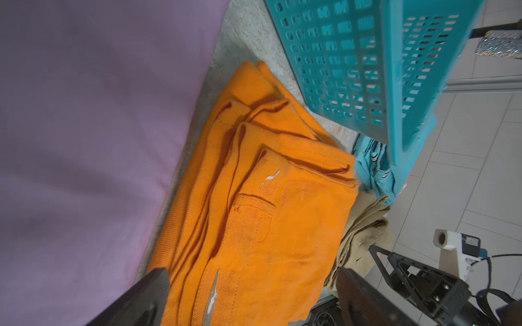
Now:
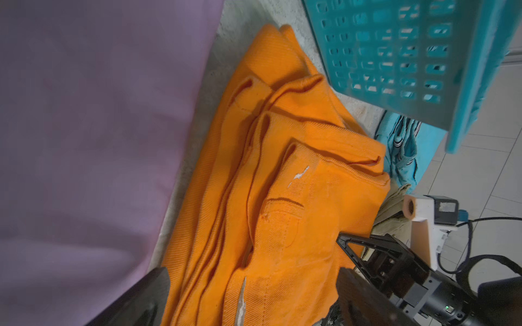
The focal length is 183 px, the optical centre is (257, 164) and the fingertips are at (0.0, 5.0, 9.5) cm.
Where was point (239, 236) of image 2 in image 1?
[219, 226]
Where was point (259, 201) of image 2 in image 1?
[234, 195]
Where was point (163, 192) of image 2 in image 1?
[161, 187]
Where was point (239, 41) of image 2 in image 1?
[228, 72]
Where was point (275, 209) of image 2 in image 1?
[246, 203]
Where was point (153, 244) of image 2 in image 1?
[150, 231]
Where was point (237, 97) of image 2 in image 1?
[220, 115]
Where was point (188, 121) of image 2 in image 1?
[185, 132]
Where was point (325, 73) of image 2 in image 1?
[302, 96]
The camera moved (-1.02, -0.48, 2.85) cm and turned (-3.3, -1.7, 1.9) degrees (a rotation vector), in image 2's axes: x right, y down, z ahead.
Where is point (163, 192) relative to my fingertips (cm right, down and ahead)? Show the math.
Match in image 1: (161, 187)
Lens distortion: small
Corrected for the turn = (161, 187) rotated by (3.3, 1.7, -1.9) degrees = (169, 179)
Disparity in y = 179 − 192 = -13 px
Pixels from centre = 179 − 164 = 15 px
Depth = (focal length × move down − pixels from centre × move ahead) ÷ disparity = (183 × (-0.48) − 15 × 2.85) ÷ (-13) = (-87.84 − 42.75) ÷ (-13) = -130.59 ÷ (-13) = 10.0 cm
Right of the camera = (x − centre x) × depth ÷ focal length = (163 − 257) × 10.0 ÷ 183 = -5.1 cm
Down from the camera = (y − centre y) × depth ÷ focal length = (192 − 164) × 10.0 ÷ 183 = 1.5 cm
From the fingertips = (right, down, depth) − fingertips = (-5.1, 1.5, 10.0) − (0.0, 5.0, 9.5) = (-5.1, -3.5, 0.5) cm
Between the fingers? no
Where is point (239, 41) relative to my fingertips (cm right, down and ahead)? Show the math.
Match in image 1: (228, 72)
Lens distortion: small
Corrected for the turn = (228, 72) rotated by (3.3, 1.7, -1.9) degrees = (229, 60)
Disparity in y = 60 − 41 = 19 px
Pixels from centre = 60 − 164 = -104 px
Depth = (focal length × move down − pixels from centre × move ahead) ÷ disparity = (183 × (-0.48) − (-104) × 2.85) ÷ 19 = (-87.84 − (-296.4)) ÷ 19 = 208.56 ÷ 19 = 11.0 cm
Right of the camera ≈ -1.1 cm
Down from the camera ≈ -7.0 cm
From the fingertips = (right, down, depth) − fingertips = (-1.1, -7.0, 11.0) − (0.0, 5.0, 9.5) = (-1.1, -12.0, 1.5) cm
Between the fingers? no
